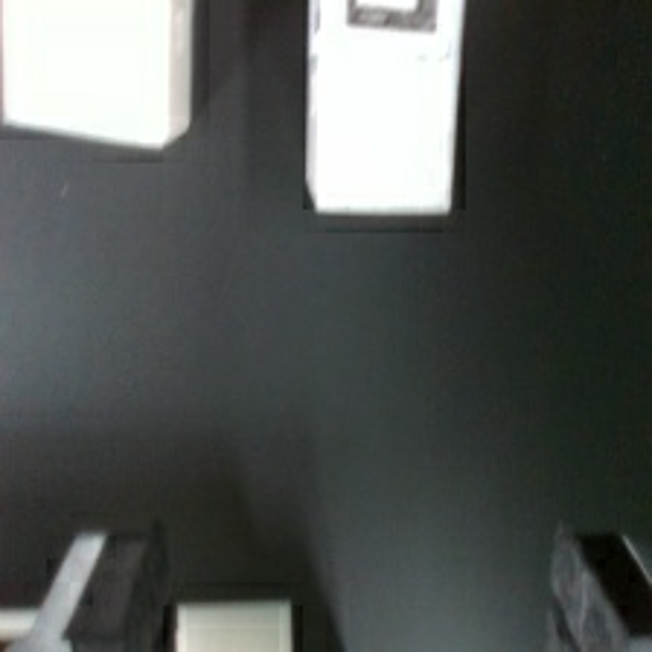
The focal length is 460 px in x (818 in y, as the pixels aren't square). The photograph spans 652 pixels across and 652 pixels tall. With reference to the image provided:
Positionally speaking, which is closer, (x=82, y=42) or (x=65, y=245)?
(x=82, y=42)

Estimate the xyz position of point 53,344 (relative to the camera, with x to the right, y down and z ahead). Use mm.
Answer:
(-75, 4, 125)

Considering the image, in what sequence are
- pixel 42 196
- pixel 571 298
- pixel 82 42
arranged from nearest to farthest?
1. pixel 82 42
2. pixel 42 196
3. pixel 571 298

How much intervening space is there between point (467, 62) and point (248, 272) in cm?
6.9

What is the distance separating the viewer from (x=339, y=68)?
3.69 inches

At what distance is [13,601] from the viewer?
0.134m

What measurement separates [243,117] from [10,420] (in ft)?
0.260

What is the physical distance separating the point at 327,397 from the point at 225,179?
0.046 meters

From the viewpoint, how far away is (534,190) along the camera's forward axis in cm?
13.5

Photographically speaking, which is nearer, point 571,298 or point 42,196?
point 42,196

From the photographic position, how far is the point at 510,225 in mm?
136

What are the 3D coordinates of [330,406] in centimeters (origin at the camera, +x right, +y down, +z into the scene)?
(0.0, 1.4, 13.8)

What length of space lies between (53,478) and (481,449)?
5.02 inches

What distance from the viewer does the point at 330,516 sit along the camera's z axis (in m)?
0.143

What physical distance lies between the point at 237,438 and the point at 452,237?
0.235 feet

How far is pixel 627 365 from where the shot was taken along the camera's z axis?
14.9 cm

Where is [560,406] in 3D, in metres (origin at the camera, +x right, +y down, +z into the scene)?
(0.073, 0.015, 0.148)

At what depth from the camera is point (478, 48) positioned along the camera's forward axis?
0.127 meters

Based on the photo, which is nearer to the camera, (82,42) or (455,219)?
(82,42)

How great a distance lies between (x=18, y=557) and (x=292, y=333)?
0.087 metres

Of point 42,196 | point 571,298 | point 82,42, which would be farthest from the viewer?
point 571,298

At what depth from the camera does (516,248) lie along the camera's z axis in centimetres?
13.8

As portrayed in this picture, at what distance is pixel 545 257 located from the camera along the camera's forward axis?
13.9cm
